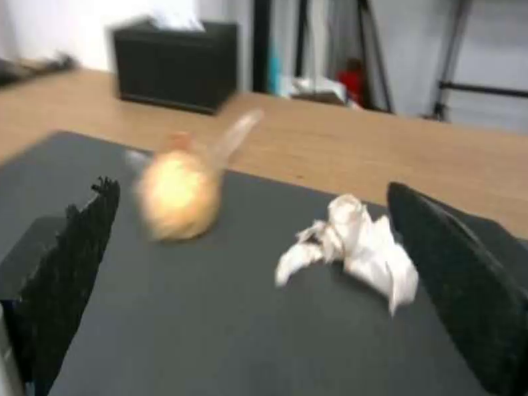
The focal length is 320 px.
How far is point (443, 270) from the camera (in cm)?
9.4
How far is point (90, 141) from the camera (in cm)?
49.3
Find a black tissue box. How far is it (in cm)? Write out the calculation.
Position in the image: (173, 69)
Edges: (116, 64), (236, 68)
Size in the image = √((236 - 116)² + (68 - 64)²) = 120 px
True size ≈ 22.3 cm
Distance from the camera = focal length × true size / size in the image = 320 × 22.3 / 120 = 59.5 cm
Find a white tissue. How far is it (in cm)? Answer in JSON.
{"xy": [356, 240], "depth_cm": 27.1}
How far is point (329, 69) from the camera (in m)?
1.695
